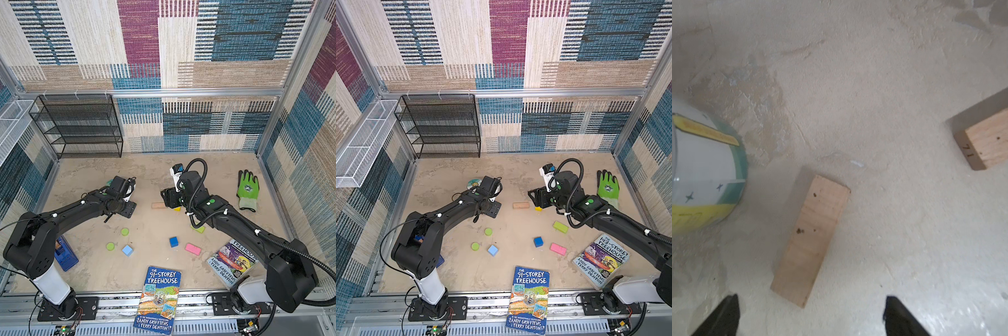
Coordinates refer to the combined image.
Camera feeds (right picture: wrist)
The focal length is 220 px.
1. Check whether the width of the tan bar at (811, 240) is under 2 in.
yes
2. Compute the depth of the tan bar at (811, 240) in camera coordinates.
around 5.5 in
